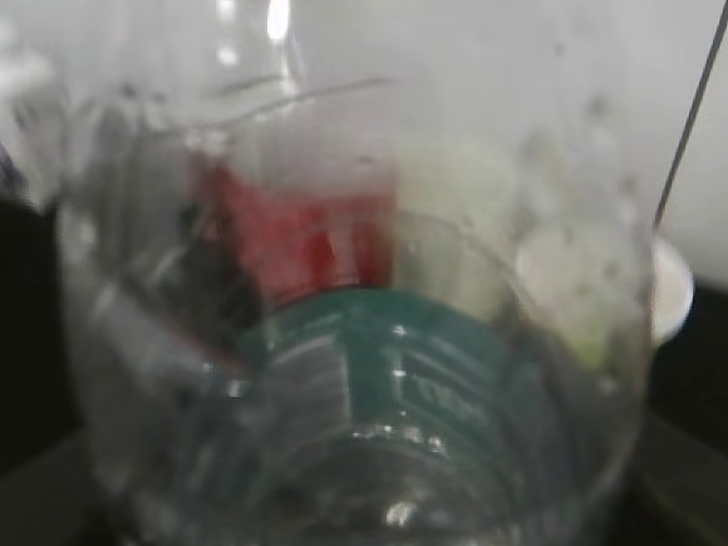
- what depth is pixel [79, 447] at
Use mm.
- Approximately 79 millimeters.
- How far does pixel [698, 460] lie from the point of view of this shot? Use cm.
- Approximately 7.4 centimeters.
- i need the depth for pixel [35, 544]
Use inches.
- Approximately 2.3 inches.
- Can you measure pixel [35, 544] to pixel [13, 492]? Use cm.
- Approximately 1.4 centimeters.
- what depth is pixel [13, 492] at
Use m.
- Approximately 0.069 meters.
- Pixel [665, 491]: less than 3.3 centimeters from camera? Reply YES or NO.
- NO.
